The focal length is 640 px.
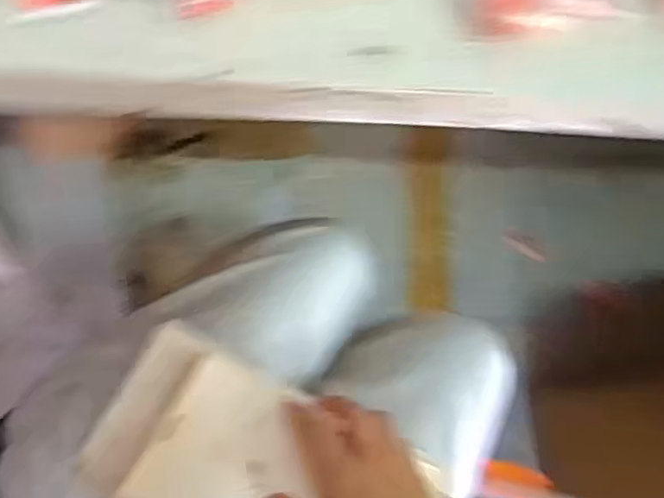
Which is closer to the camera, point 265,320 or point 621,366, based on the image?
point 265,320

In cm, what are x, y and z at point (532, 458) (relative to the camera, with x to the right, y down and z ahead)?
(33.0, 36.1, 114.1)

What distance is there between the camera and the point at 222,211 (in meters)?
0.97

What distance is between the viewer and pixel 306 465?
456 mm

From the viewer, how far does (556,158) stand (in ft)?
3.80

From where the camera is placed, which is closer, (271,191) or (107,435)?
(107,435)

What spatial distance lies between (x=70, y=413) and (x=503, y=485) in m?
0.72

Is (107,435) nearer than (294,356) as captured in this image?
Yes

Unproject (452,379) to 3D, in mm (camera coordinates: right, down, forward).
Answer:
(96, 111, 556)

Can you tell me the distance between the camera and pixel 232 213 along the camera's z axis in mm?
972

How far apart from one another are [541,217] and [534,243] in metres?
0.04

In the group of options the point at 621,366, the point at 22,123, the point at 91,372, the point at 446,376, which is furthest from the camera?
the point at 621,366

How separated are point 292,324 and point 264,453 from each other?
0.11 m

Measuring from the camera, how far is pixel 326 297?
55.5 centimetres

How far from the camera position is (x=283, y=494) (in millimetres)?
448

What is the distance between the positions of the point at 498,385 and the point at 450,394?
0.176ft

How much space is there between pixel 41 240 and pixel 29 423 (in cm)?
52.5

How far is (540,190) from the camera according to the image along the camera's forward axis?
1185 mm

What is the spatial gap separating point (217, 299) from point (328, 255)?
4.33 inches

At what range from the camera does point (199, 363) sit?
0.45 meters

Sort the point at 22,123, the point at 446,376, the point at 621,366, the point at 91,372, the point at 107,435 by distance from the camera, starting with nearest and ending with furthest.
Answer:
1. the point at 107,435
2. the point at 91,372
3. the point at 446,376
4. the point at 22,123
5. the point at 621,366

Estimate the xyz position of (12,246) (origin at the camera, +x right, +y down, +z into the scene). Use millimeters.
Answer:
(-488, -8, 925)

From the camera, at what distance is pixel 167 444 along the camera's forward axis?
1.437 feet
